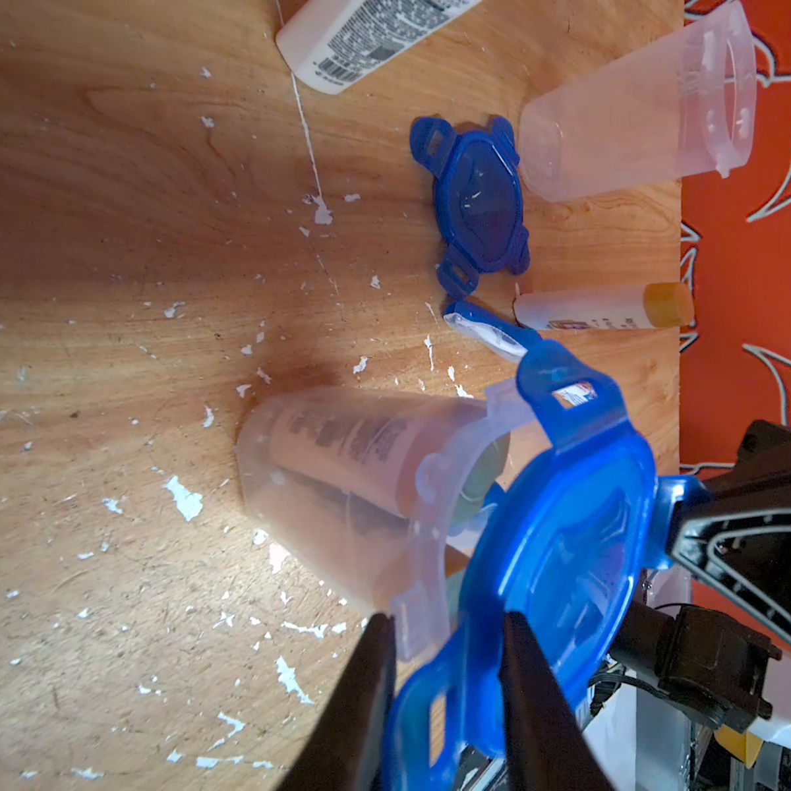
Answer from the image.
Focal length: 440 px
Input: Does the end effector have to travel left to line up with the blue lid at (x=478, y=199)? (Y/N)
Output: N
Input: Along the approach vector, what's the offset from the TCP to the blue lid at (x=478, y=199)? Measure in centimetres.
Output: The forward distance from the fingertips along the tool axis to the blue lid at (x=478, y=199) is 25.4 cm.
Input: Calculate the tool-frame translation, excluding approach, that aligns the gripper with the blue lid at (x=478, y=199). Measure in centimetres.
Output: Aligning the claw with the blue lid at (x=478, y=199) in the gripper's frame takes 2.0 cm to the right and 5.7 cm up.
